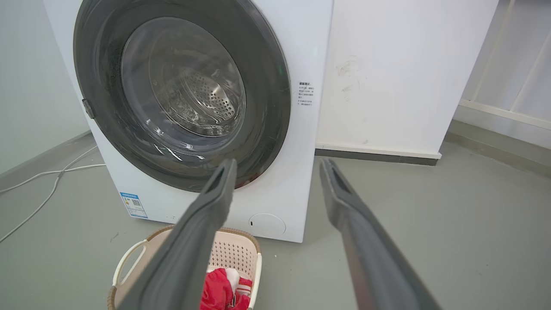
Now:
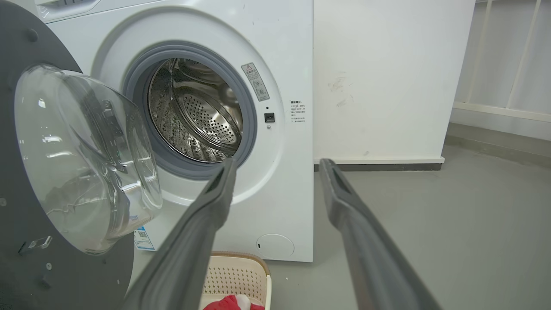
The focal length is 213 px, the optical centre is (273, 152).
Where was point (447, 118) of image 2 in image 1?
[451, 115]
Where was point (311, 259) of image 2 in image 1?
[301, 240]
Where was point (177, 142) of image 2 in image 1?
[176, 113]
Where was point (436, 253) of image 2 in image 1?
[421, 245]
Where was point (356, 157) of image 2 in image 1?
[355, 145]
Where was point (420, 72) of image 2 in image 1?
[432, 64]
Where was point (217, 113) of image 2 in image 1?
[218, 87]
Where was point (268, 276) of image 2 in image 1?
[259, 254]
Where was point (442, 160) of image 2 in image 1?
[439, 156]
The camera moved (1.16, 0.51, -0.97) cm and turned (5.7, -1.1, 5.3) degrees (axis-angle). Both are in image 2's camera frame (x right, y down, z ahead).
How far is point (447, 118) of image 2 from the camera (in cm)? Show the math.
Match in image 1: (451, 115)
Lens distortion: small
Corrected for the turn = (451, 115) rotated by (-5.7, 1.1, -5.3) degrees = (452, 120)
Parallax in x = 452 - 447 = 5 px, too small to triangulate
Estimated depth ≈ 96.9 cm
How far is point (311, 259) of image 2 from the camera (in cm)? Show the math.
Match in image 1: (301, 240)
Lens distortion: small
Corrected for the turn = (301, 240) rotated by (-5.7, 1.1, -5.3) degrees = (316, 263)
Parallax in x = 316 - 311 = 5 px, too small to triangulate
Estimated depth ≈ 64.2 cm
